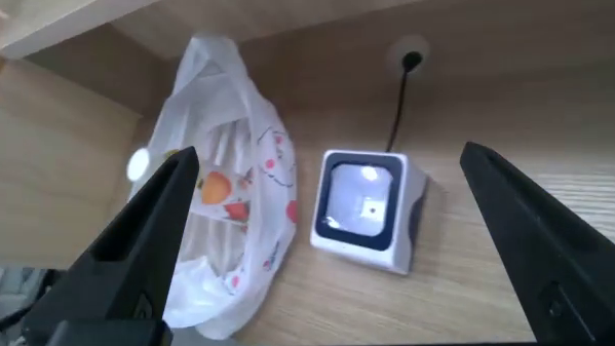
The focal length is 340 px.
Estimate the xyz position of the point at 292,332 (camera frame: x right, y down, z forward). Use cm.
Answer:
(-1.8, 18.9, 39.9)

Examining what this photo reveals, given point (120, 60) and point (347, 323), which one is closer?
point (347, 323)

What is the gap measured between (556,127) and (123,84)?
723mm

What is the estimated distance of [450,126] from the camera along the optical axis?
0.395 meters

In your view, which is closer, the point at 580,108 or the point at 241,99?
the point at 580,108

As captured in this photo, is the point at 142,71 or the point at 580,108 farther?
the point at 142,71

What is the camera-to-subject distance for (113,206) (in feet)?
2.250

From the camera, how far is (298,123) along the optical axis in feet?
1.688

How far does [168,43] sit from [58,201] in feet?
1.217

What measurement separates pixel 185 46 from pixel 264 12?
23.3cm

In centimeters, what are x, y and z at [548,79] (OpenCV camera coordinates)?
(25.6, -9.9, 36.0)

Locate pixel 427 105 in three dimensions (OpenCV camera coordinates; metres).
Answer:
(0.148, -0.084, 0.419)

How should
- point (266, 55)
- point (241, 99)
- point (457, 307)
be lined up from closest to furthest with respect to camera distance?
1. point (457, 307)
2. point (241, 99)
3. point (266, 55)

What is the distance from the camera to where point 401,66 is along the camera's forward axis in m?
0.457

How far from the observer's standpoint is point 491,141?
36.7cm

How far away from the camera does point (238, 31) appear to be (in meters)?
0.569

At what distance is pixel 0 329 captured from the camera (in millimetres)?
1589

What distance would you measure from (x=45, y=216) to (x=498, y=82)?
76.2 cm

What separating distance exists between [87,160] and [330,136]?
50.4 centimetres

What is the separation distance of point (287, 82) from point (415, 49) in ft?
0.673

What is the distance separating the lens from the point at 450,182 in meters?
0.373

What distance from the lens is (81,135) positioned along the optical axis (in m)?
0.643

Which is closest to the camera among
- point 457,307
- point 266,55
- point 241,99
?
point 457,307
